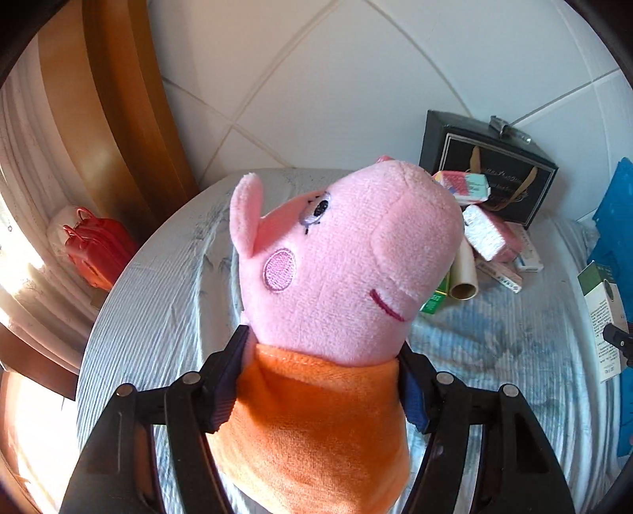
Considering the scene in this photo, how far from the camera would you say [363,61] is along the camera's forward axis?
33.3cm

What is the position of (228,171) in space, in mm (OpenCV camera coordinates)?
(-236, -258, 599)

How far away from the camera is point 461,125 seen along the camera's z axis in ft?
0.989

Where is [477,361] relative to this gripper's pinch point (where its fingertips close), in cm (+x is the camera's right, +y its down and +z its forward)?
(20.4, 8.4, 11.1)

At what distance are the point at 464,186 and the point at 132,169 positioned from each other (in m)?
0.741

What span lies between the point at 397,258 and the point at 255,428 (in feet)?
0.274

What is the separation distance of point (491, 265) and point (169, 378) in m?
0.492

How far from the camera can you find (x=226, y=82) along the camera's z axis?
40.0 cm

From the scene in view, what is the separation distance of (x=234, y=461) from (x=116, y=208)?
2.749 ft

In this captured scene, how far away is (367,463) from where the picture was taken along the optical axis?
71mm

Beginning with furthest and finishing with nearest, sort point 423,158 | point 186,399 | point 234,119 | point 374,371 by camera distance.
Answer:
1. point 234,119
2. point 423,158
3. point 374,371
4. point 186,399

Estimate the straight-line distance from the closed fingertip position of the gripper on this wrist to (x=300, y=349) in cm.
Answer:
4.8

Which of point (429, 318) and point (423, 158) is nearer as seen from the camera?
point (429, 318)

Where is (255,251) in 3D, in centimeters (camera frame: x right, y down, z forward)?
(-2.5, -0.6, 9.8)

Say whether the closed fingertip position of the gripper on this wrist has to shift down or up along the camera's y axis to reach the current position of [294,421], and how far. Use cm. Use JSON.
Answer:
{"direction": "down", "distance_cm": 2.2}

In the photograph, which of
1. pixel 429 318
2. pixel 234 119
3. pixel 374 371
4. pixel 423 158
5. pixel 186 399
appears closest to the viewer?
pixel 186 399

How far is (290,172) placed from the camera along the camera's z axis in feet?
1.737

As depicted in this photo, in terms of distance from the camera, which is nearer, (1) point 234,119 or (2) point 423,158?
(2) point 423,158

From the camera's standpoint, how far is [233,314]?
1.020 ft

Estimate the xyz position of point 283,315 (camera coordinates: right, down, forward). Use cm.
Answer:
(-1.1, 1.7, 8.6)

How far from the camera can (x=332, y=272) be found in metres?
0.080

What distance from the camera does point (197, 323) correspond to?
30.4 centimetres

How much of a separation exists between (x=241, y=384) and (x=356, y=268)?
0.063 metres

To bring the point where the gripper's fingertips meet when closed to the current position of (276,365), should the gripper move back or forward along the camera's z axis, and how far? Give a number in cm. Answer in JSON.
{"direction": "back", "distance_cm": 4.7}

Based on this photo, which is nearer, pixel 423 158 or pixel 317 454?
pixel 317 454

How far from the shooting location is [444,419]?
5.3cm

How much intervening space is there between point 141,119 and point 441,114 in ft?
2.097
